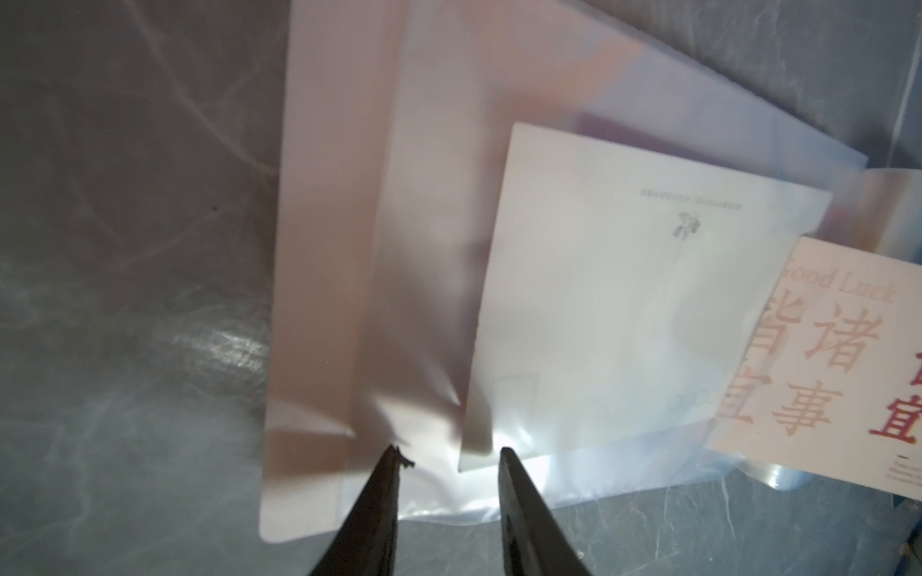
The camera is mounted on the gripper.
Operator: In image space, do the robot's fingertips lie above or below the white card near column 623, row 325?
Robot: below
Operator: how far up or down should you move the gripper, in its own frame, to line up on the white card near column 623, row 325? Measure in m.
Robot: up: 0.026 metres
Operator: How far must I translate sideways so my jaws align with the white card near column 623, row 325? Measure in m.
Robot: right: 0.059 metres
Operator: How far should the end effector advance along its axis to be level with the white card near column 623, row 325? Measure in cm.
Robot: approx. 3.0 centimetres
